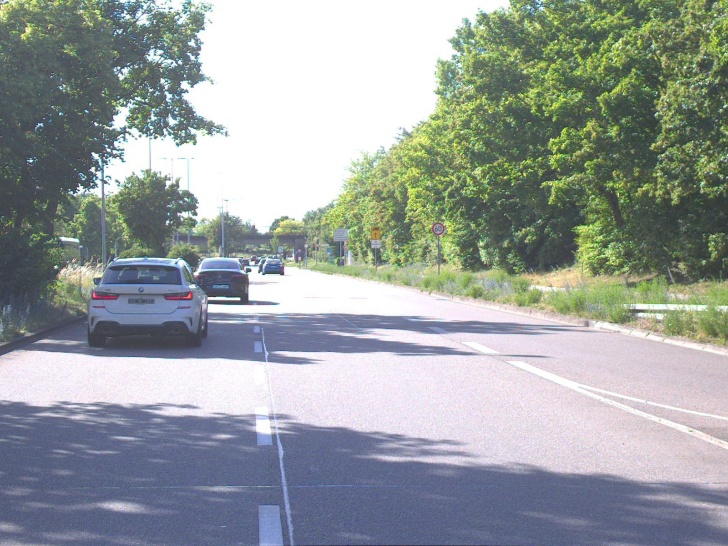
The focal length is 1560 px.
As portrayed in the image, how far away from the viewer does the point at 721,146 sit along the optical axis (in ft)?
140

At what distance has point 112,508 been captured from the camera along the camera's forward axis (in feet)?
30.4

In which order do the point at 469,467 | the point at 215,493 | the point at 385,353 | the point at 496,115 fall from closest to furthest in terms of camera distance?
1. the point at 215,493
2. the point at 469,467
3. the point at 385,353
4. the point at 496,115

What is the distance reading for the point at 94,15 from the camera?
33.9 m

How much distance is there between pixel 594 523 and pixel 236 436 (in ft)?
15.4

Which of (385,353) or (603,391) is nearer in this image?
(603,391)

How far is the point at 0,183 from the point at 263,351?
394 inches

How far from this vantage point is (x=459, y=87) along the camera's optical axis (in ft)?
260

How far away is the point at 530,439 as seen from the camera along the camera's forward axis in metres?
12.8

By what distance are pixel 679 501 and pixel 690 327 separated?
19287 mm

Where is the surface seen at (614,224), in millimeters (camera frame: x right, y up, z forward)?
(9353, 1781, 58146)

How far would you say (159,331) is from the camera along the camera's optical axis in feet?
78.8

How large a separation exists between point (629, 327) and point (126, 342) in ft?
35.9

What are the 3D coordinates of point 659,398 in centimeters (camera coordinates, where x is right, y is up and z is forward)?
(325, -137, 1711)

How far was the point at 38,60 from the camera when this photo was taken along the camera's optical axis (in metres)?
32.8

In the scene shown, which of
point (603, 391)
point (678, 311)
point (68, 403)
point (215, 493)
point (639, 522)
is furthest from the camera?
point (678, 311)

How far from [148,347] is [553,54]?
3231 cm

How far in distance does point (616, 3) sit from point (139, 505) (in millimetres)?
43078

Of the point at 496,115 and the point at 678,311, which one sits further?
the point at 496,115

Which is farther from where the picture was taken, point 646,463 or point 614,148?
point 614,148

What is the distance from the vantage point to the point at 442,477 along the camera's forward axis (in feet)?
35.0

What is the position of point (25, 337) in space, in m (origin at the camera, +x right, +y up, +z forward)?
(-5.44, -1.02, 25.13)

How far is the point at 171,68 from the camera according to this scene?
43706mm
